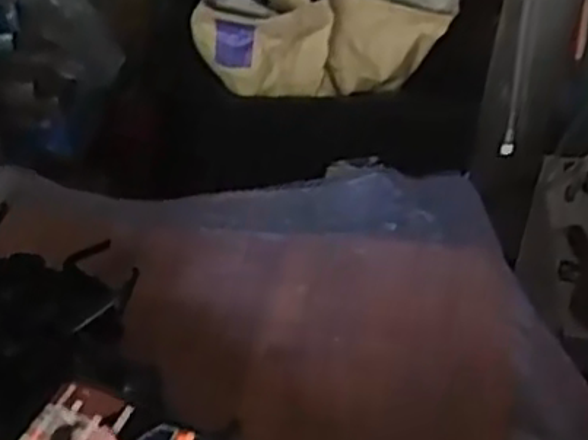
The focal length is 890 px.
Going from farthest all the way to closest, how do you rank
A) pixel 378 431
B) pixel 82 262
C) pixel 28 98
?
1. pixel 28 98
2. pixel 82 262
3. pixel 378 431

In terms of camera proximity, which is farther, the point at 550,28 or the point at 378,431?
the point at 550,28

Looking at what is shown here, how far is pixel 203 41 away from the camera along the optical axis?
1.151 m

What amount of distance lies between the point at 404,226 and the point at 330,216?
0.167ft

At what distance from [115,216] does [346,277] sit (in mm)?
177

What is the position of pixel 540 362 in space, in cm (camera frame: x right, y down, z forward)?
(14.1, 8.2, 52.4)

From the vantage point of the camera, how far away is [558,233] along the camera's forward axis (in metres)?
1.029

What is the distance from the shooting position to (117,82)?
1387 millimetres

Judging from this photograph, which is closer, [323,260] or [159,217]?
[323,260]

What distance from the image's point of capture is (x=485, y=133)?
55.46 inches

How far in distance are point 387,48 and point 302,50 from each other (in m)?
0.147

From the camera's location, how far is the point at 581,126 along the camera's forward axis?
42.03 inches

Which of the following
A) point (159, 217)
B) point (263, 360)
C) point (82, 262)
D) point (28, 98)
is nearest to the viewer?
point (263, 360)

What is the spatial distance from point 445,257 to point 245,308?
141mm

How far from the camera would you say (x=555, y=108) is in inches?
53.03

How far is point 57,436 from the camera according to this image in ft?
1.260

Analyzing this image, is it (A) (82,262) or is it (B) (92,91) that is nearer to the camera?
(A) (82,262)

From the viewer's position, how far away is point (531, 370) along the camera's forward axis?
20.14 inches

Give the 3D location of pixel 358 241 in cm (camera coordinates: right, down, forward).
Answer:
(4.1, 1.4, 58.3)

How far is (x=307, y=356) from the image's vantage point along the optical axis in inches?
19.56

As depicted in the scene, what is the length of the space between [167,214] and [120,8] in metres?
0.832

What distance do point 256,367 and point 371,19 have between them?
0.843 m

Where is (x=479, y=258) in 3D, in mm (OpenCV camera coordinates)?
(120, 26, 596)
